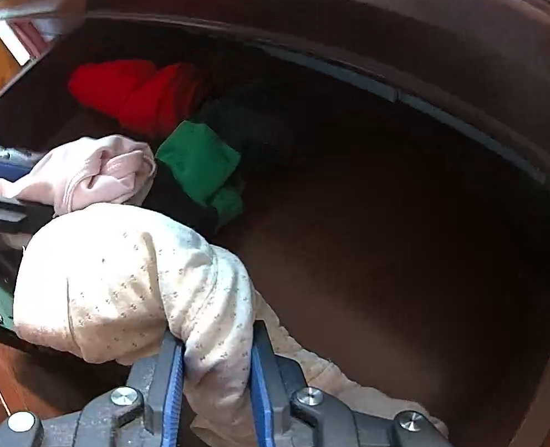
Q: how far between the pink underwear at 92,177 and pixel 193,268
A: About 74mm, straight-line.
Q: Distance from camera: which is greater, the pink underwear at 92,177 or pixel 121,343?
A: The pink underwear at 92,177 is more distant.
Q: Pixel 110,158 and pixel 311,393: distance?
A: Approximately 117mm.
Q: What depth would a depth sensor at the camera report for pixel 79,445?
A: Somewhere near 41mm.
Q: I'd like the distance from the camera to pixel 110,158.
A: I'd estimate 128mm.
